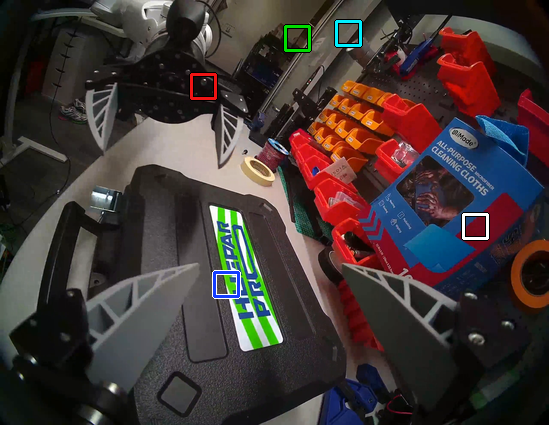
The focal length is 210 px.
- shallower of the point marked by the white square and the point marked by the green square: the point marked by the white square
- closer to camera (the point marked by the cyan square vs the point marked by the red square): the point marked by the red square
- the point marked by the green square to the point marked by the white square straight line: 518cm
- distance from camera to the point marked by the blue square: 18cm
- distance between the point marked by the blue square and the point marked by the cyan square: 172cm
